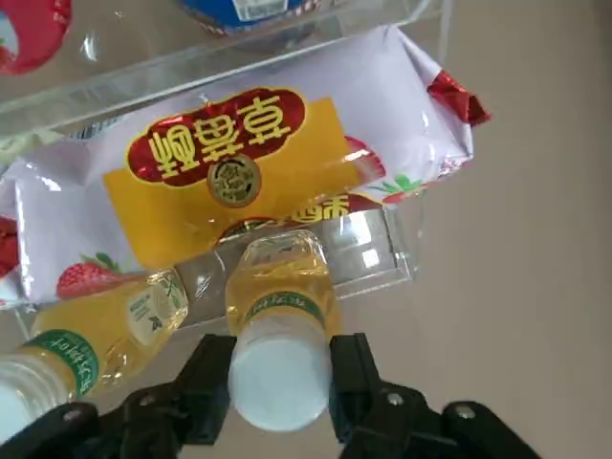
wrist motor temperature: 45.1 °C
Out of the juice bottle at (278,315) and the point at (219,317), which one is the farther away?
The point at (219,317).
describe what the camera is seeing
A black gripper is around a white-capped bottle of yellow liquid, with a second similar bottle to the left and a strawberry-decorated snack packet lying across clear plastic trays.
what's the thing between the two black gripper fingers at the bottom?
a bottle with a white cap
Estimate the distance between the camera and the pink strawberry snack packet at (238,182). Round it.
12 cm.
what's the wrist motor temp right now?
The wrist motor is at 45.1 °C.
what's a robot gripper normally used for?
grasping and holding objects
